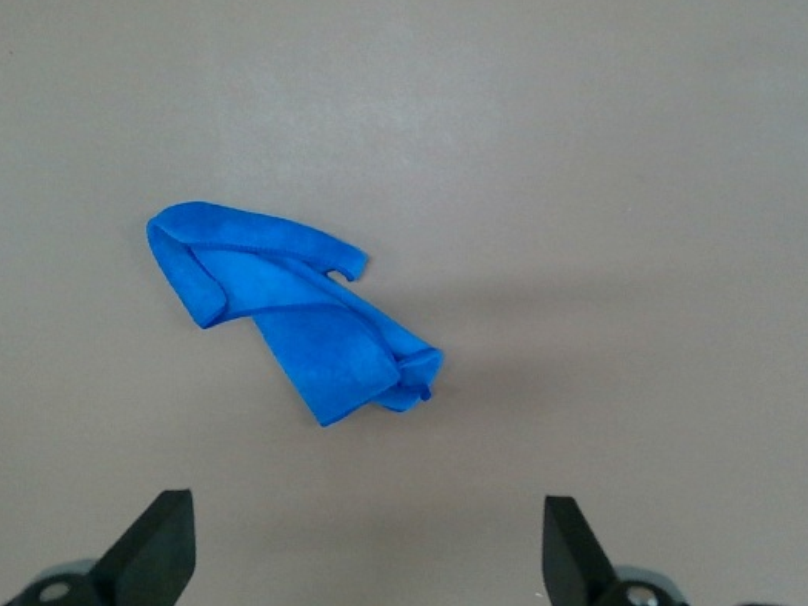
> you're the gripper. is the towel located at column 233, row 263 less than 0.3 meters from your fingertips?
nope
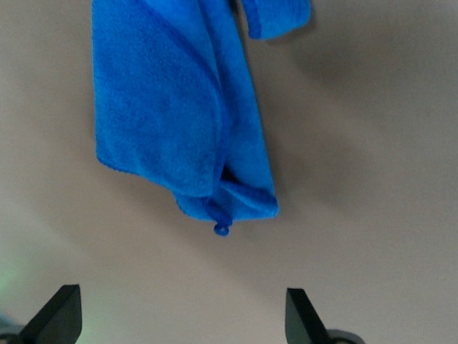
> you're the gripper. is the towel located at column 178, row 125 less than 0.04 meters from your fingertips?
nope
